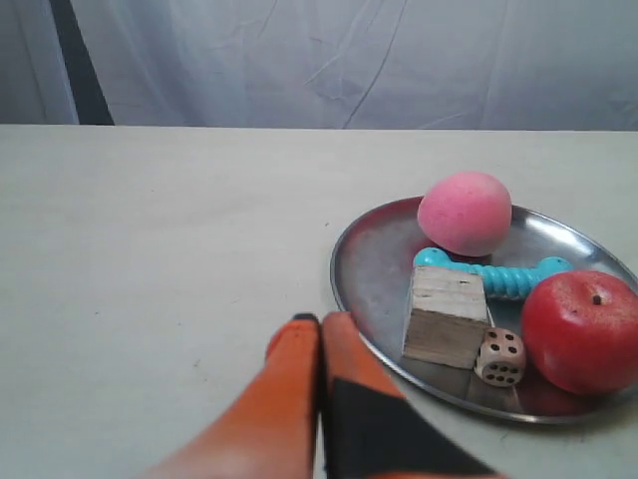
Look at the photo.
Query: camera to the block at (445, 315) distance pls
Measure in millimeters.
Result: 329 mm from the camera.
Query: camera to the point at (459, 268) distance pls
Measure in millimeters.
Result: 398 mm from the camera.
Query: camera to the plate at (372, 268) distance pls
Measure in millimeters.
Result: 434 mm from the camera.
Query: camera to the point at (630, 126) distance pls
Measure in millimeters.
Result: 887 mm from the camera.
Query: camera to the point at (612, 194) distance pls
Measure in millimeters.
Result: 583 mm from the camera.
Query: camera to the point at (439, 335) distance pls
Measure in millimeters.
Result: 339 mm from the camera.
